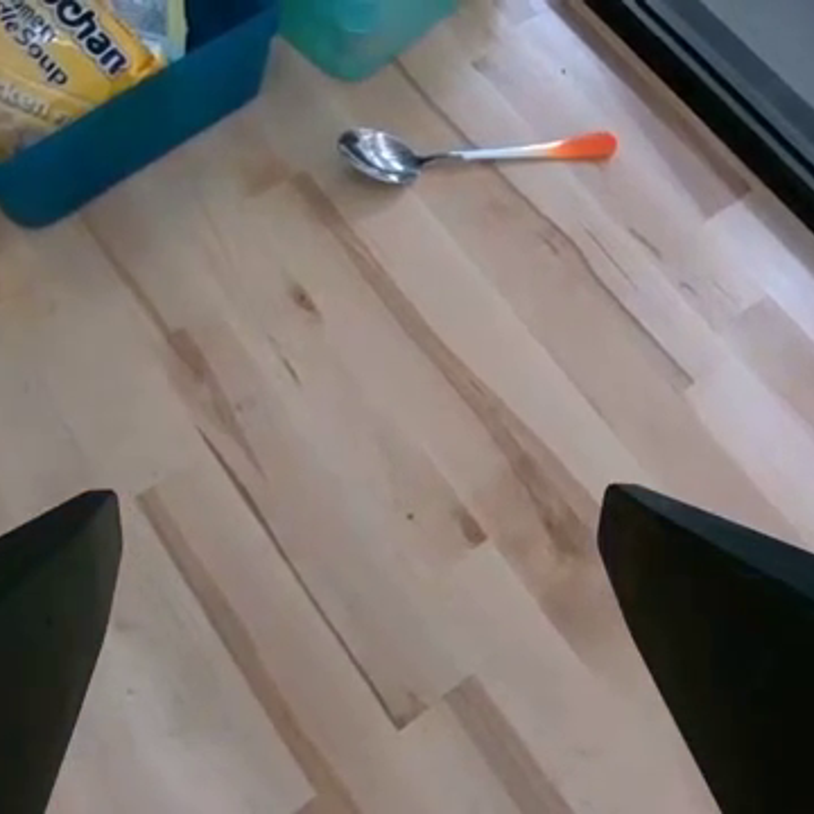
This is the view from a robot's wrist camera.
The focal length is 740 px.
| approach-axis distance from the jaw tips to the orange-handled spoon at x=374, y=150 | 338mm |
| wrist cam up-down from the gripper axis to the orange-handled spoon at x=374, y=150 | up: 42mm |
